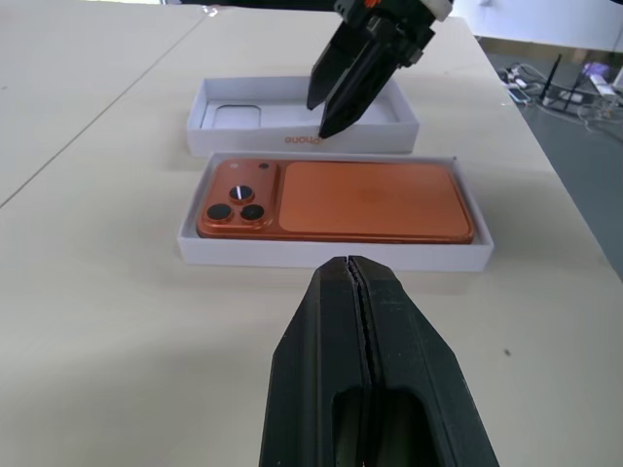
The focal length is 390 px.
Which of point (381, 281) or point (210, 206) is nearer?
point (381, 281)

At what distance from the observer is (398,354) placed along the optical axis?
6.3 centimetres

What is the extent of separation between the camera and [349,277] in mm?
79

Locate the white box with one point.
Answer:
(331, 255)

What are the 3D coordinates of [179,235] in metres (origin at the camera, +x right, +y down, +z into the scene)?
(-0.074, 0.000, 0.212)

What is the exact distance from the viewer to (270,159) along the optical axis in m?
0.26

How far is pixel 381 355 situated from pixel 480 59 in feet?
1.74

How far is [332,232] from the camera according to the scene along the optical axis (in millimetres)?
215

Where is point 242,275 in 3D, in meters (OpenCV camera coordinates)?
(-0.039, 0.023, 0.214)

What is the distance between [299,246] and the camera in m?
0.21

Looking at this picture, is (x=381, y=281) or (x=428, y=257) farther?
(x=428, y=257)

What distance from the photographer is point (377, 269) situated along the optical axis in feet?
0.27

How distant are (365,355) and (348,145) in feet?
0.85

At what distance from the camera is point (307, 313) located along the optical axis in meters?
0.07

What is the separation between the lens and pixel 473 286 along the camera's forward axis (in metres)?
0.21

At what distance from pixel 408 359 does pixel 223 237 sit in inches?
6.66

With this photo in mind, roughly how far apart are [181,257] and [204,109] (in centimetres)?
18.4

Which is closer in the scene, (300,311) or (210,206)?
(300,311)
